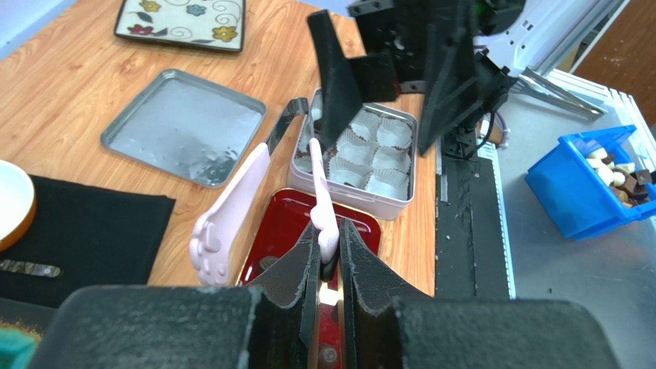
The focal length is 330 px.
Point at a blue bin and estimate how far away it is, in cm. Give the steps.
Location: (586, 210)
Edge pixels: (574, 133), (602, 233)
Apparent span = √((602 - 574)² + (233 - 133)²) = 104 px
True span ≈ 16.6 cm
Depth = focal length × true span / apparent span = 330 × 16.6 / 104 = 52.7 cm
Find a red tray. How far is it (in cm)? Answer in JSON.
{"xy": [285, 219], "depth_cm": 46.8}
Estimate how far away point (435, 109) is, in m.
0.245
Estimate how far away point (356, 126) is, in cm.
55.5
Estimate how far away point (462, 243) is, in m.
0.519
